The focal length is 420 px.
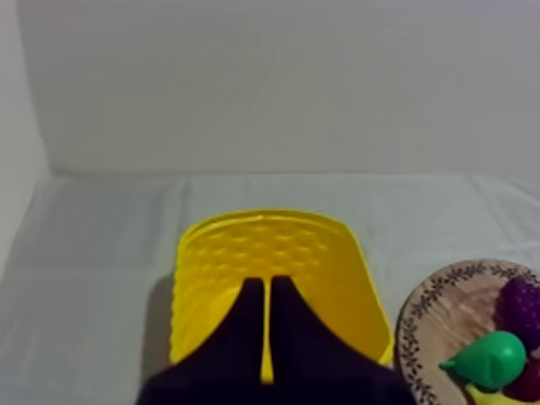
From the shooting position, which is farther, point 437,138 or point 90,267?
point 437,138

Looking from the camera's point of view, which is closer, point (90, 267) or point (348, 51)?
point (90, 267)

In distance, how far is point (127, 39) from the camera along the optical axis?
57.3 cm

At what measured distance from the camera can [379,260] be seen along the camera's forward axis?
57.2 cm

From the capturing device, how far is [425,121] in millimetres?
686

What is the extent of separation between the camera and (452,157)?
73.1 cm

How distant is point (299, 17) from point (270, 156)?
0.241m

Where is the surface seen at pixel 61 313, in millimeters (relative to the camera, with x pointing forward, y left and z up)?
(466, 262, -141)

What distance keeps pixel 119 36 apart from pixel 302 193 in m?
0.386

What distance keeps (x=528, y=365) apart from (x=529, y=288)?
119 millimetres

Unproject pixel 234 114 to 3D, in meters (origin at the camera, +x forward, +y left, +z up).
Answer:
(0.661, 0.057, 0.141)

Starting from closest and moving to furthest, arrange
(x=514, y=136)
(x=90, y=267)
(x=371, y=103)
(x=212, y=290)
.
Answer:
(x=212, y=290) < (x=90, y=267) < (x=371, y=103) < (x=514, y=136)

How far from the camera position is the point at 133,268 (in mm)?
537

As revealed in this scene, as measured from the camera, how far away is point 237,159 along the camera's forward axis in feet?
2.320

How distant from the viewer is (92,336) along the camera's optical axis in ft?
1.459

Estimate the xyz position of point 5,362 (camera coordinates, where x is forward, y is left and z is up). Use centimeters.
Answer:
(39.7, 31.4, -19.2)

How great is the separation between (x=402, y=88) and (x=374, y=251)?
27.7 cm

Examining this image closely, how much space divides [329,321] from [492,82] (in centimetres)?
51.4

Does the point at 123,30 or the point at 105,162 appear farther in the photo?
the point at 105,162

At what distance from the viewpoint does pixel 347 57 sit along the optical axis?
2.027ft

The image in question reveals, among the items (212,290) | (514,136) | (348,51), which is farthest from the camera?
(514,136)

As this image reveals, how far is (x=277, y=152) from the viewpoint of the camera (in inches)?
27.69

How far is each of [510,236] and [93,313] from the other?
0.645 m
